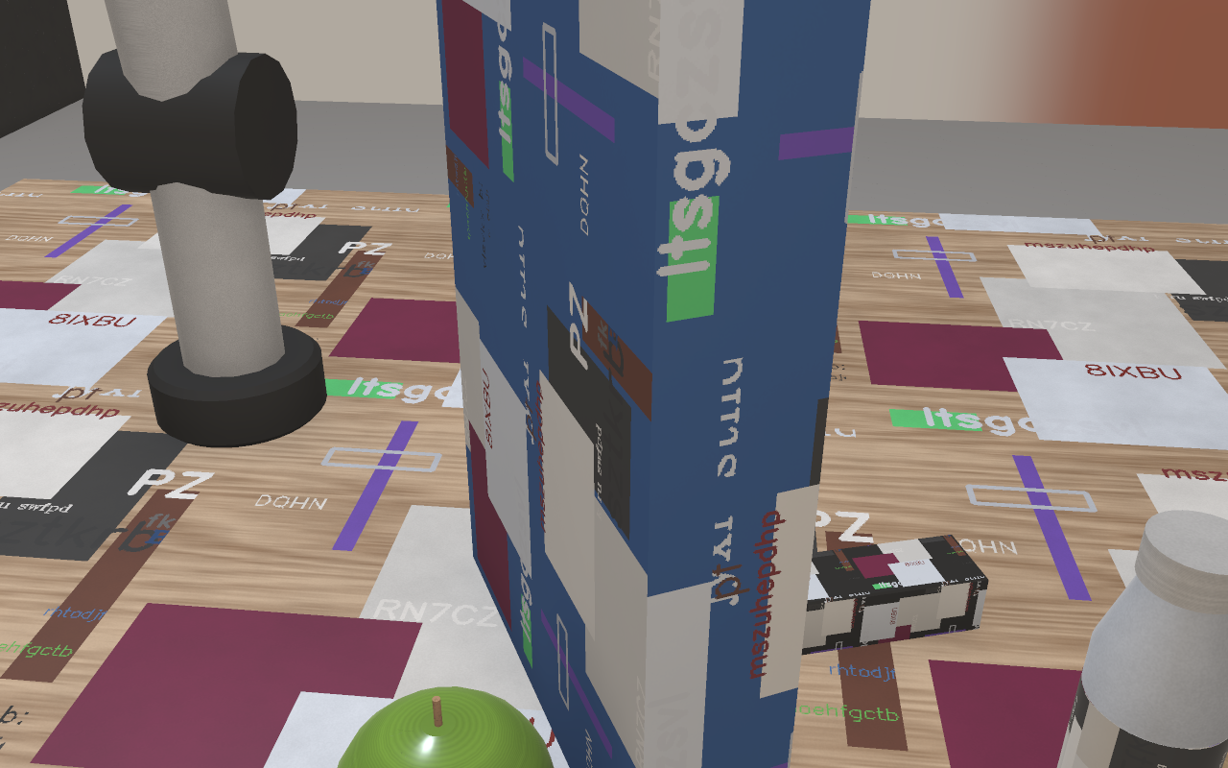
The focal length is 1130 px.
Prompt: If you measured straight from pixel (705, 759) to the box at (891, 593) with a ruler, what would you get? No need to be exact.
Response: I get 16 centimetres.

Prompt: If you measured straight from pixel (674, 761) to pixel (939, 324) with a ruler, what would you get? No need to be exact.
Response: I get 49 centimetres.

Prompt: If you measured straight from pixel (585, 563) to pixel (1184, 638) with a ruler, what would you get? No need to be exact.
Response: I get 17 centimetres.

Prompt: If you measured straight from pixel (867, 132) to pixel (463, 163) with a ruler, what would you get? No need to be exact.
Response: I get 426 centimetres.

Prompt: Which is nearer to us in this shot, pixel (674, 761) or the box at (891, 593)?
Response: Pixel (674, 761), I think.

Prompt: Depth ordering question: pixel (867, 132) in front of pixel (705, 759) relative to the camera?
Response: No.

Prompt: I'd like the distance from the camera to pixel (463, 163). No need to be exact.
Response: 41 centimetres, roughly.

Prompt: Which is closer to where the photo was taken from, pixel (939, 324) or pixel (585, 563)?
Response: The nearer one is pixel (585, 563).

